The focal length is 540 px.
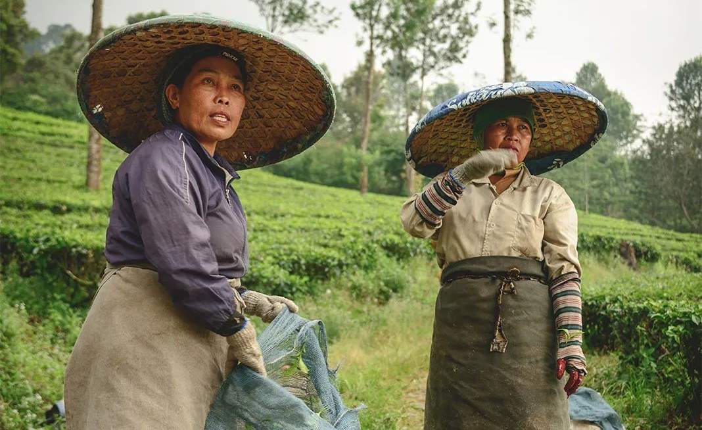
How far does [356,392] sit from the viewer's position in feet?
13.5

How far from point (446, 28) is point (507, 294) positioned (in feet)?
76.4

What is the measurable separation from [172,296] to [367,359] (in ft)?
11.8

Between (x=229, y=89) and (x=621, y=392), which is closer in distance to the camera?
(x=229, y=89)

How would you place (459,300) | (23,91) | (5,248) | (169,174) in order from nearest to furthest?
(169,174)
(459,300)
(5,248)
(23,91)

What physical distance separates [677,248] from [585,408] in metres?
6.50

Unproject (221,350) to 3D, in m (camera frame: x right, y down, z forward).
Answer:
(-0.42, 0.44, 1.74)

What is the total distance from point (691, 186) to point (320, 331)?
7815 mm

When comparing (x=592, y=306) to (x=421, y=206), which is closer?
(x=421, y=206)

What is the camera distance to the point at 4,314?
4543 millimetres

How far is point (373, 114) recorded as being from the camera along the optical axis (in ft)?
95.8

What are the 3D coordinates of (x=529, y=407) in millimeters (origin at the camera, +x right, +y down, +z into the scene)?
(681, 733, 2051)

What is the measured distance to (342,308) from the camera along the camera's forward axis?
6527 mm

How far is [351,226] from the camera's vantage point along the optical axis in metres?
9.84

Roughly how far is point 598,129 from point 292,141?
4.65ft

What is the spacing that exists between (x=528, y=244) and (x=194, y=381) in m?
1.35

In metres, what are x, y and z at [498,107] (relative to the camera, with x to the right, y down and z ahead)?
(0.62, -0.45, 2.25)

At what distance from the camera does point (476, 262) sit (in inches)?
86.0

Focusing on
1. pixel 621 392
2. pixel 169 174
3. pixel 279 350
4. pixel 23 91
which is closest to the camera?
pixel 169 174

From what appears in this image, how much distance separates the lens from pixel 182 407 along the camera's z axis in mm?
1545

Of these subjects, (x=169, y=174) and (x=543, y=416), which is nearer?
(x=169, y=174)

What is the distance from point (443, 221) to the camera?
7.64ft

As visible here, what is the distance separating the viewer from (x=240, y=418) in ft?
5.54
